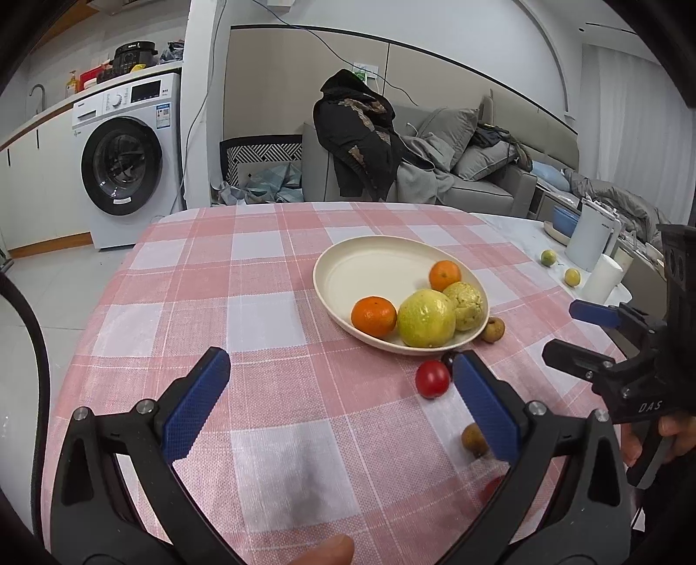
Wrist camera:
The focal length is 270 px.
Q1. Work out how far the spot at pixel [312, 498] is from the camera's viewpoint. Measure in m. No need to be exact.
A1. 0.12

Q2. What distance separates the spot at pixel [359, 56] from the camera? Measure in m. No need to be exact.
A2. 1.32

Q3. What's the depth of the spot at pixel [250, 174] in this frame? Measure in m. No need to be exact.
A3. 1.59

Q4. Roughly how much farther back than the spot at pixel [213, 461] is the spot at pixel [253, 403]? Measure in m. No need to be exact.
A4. 0.05

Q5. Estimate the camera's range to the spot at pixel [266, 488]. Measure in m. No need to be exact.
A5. 0.12

